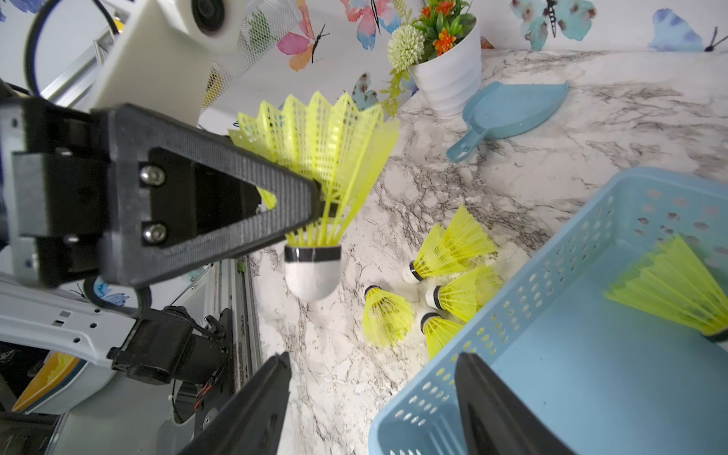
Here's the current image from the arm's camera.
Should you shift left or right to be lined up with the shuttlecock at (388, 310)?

Right

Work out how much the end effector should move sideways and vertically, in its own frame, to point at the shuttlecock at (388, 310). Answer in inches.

Right by 1.0 inches, down by 5.1 inches

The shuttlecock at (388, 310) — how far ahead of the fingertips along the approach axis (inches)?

6.5 inches

